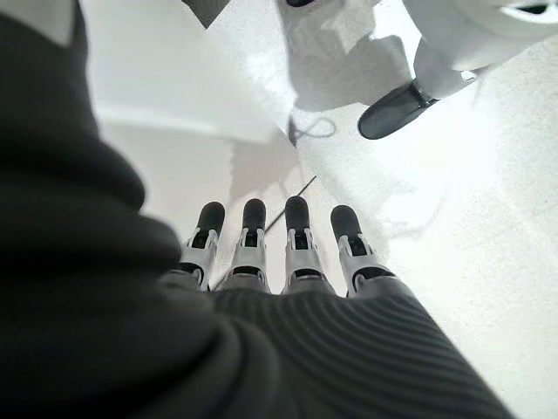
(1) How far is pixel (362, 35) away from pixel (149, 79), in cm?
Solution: I'd say 41.5 cm.
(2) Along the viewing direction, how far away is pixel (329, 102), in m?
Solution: 0.506 m or so.
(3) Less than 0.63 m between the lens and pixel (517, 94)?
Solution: Yes.
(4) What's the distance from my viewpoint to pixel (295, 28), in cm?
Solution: Around 49.5 cm.
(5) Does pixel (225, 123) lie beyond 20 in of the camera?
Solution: No.
